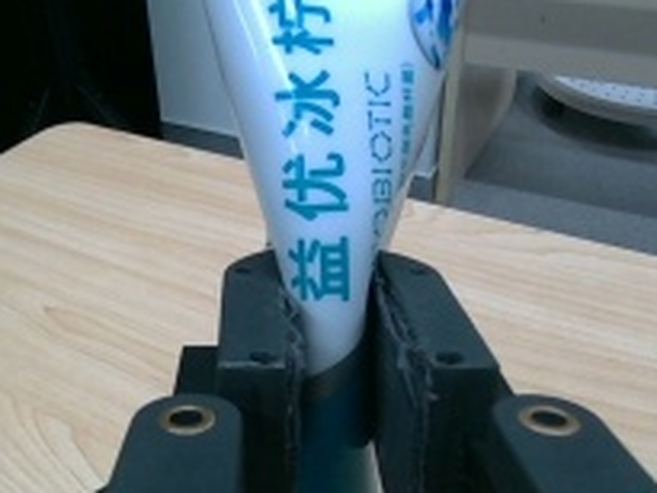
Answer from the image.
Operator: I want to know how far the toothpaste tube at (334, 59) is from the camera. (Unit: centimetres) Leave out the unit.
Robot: 8.7
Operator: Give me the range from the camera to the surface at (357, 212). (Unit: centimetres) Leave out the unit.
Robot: 9.2
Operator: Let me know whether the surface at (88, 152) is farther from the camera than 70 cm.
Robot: No.
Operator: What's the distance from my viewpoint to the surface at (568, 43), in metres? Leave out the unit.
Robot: 1.324
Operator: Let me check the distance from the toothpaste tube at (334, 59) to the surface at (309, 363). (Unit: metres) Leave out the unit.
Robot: 0.039
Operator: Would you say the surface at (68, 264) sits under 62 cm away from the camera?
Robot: Yes.
